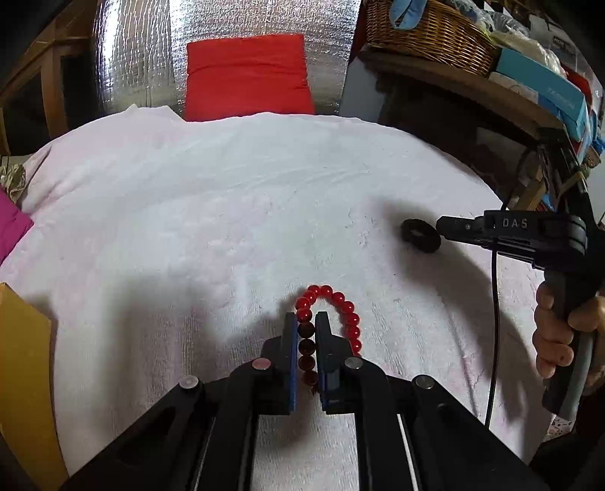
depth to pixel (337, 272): 177 mm
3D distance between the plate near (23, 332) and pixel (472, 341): not visible
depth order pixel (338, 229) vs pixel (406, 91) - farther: pixel (406, 91)
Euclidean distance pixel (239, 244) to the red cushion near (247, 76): 644 mm
